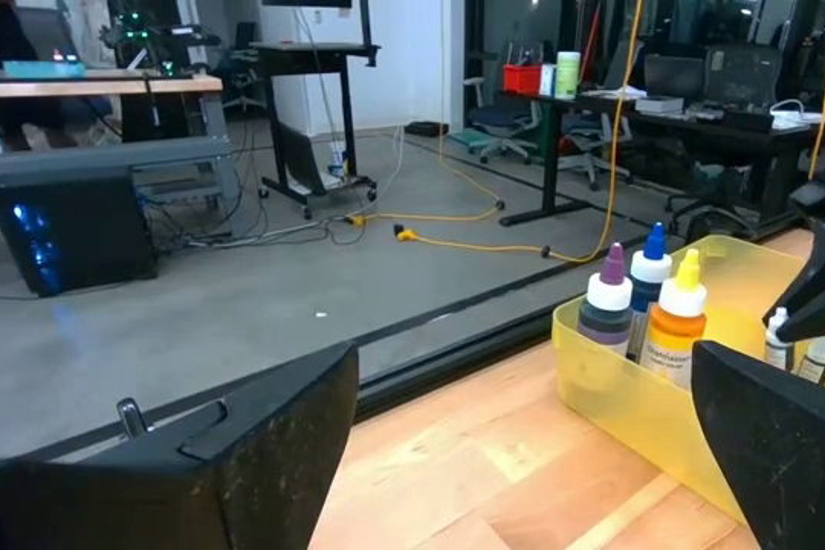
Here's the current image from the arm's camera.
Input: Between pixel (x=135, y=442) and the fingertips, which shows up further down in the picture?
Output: pixel (x=135, y=442)
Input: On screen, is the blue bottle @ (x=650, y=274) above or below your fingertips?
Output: above
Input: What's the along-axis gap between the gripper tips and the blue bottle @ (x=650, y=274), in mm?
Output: 227
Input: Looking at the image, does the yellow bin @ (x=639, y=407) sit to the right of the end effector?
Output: yes
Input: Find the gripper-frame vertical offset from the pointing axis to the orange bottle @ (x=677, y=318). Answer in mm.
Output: down: 70
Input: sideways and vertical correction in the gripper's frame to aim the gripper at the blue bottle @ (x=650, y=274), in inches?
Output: right: 4.1; down: 2.3
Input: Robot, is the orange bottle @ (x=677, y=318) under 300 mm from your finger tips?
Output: yes
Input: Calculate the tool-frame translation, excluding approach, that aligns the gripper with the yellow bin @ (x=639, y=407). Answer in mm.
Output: right: 84; down: 118
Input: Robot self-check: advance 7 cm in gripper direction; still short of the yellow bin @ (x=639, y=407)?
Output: yes
